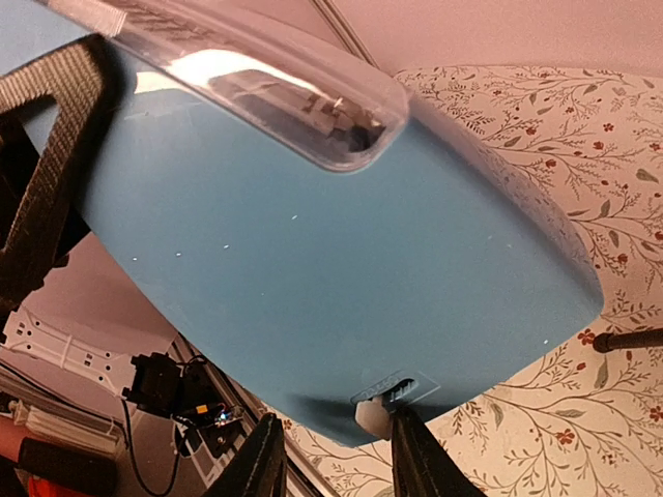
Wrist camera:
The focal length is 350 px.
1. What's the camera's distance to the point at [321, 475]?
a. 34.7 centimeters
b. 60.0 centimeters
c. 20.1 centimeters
a. 34.7 centimeters
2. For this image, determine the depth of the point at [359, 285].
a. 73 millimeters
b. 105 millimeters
a. 73 millimeters
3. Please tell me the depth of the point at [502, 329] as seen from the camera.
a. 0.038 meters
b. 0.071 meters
b. 0.071 meters
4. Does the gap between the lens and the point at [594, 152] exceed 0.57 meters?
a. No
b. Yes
a. No
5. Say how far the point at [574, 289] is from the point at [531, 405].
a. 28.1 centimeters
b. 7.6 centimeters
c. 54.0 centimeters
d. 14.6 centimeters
a. 28.1 centimeters
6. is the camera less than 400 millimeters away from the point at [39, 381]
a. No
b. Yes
a. No
